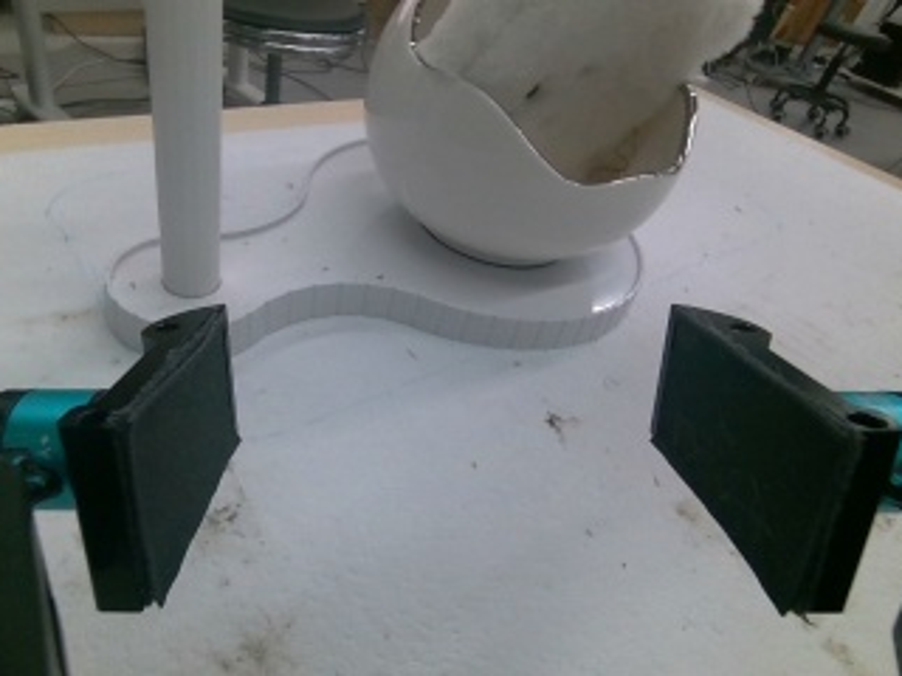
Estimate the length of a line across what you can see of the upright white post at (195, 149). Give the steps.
Physical span ≈ 1.9 cm
Endpoints: (156, 149), (221, 149)
Apparent span = 221 - 156 = 65 px
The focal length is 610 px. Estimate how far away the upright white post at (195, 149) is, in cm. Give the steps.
Distance from the camera = focal length × physical span / apparent span = 610 × 1.9 / 65 = 17.8 cm
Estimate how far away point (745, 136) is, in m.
0.542
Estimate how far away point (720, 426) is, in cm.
9.0
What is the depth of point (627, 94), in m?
0.258
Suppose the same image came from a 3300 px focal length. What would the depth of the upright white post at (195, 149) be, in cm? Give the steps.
Distance from the camera = focal length × physical span / apparent span = 3300 × 1.9 / 65 = 96.5 cm
